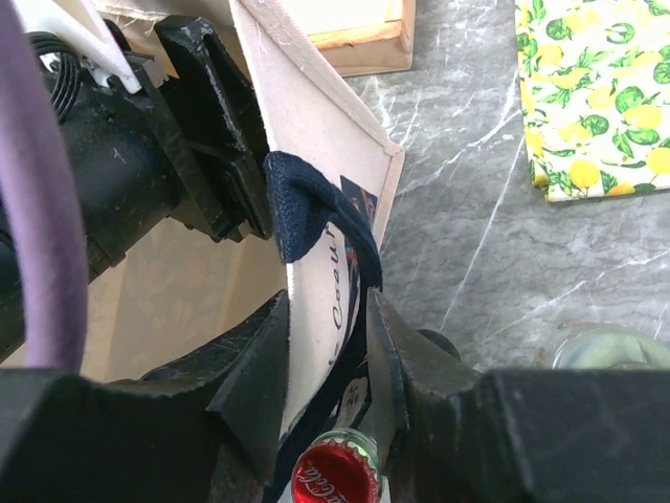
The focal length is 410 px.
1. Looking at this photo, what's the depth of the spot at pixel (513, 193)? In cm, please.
34.7 cm
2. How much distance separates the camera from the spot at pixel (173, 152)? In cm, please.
15.9 cm
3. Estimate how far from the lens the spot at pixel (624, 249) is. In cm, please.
31.6 cm
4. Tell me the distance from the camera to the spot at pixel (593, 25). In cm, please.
33.3 cm
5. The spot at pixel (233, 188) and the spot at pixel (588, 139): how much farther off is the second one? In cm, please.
13.7 cm
